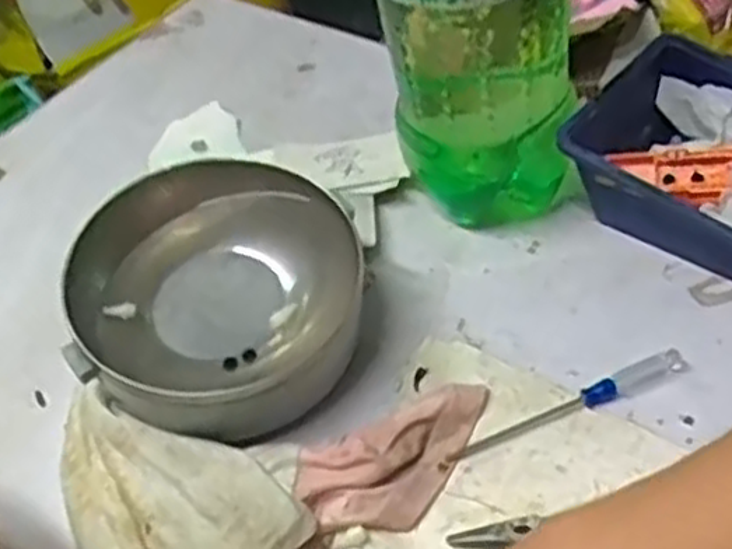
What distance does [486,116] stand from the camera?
1.613 ft

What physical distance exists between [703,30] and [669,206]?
20.1 centimetres

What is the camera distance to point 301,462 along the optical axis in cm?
44.0

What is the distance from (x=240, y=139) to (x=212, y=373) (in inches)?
8.98

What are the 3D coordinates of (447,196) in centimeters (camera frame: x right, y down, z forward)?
(4.8, -4.6, 55.5)

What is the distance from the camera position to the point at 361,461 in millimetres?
439

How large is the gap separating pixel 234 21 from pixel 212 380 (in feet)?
1.225

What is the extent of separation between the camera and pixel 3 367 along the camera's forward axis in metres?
0.538

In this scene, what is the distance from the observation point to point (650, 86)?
0.549 meters

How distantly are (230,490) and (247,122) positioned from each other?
30.9cm

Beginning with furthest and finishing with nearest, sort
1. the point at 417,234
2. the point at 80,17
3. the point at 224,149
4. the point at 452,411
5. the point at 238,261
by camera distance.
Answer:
the point at 80,17 > the point at 224,149 > the point at 417,234 > the point at 238,261 > the point at 452,411

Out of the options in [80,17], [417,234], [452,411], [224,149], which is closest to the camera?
[452,411]

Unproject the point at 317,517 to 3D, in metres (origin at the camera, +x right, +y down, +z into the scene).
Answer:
(-0.022, 0.110, 0.431)

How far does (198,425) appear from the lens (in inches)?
18.03

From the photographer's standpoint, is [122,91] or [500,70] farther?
[122,91]

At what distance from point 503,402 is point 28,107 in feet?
1.509

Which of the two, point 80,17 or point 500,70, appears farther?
point 80,17

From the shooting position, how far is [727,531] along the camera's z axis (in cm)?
26.2

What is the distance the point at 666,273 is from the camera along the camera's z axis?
1.679 feet

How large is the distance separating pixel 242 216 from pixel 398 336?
4.13 inches

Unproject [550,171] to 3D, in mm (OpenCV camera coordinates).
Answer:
(110, -61, 559)

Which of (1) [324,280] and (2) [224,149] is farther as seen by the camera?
(2) [224,149]

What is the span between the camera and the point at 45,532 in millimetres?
459
